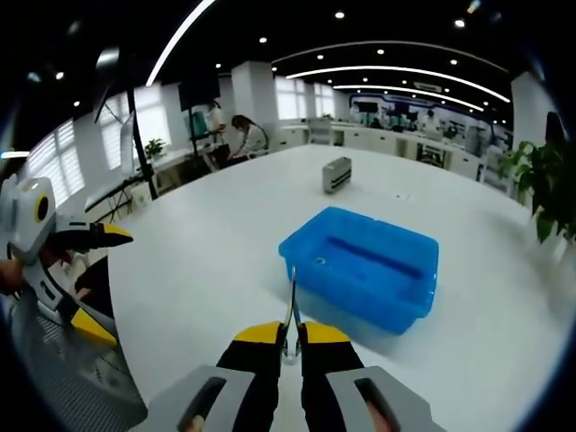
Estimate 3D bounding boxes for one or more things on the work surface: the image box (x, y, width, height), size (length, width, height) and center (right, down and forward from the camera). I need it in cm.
- blue plastic bin: [279, 207, 159, 127]; [17.3, 12.4, 5.1]; [9.2, 5.6, 20.9] cm

